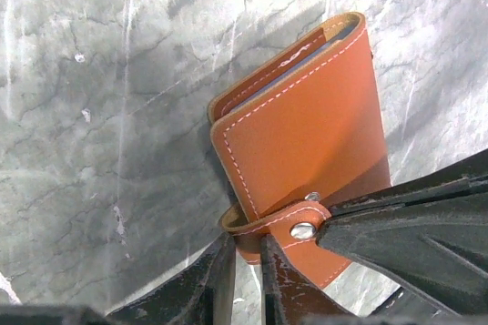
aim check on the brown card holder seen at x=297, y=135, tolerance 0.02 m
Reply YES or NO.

NO

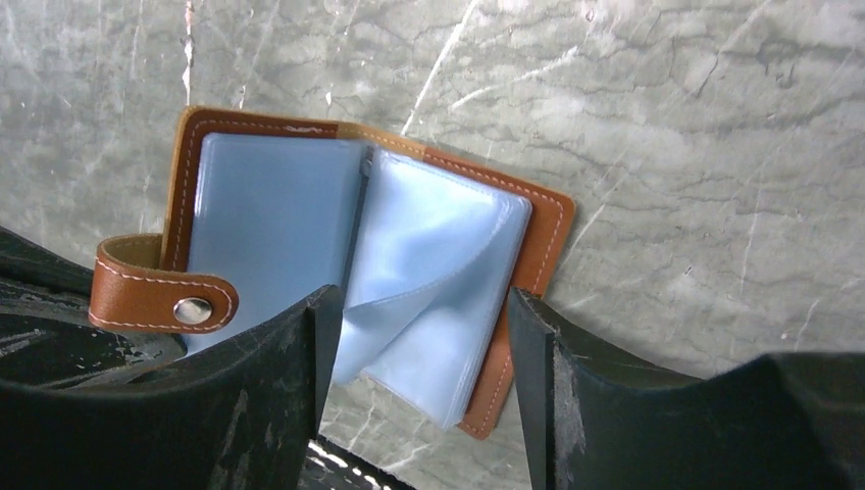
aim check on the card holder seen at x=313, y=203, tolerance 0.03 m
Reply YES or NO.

NO

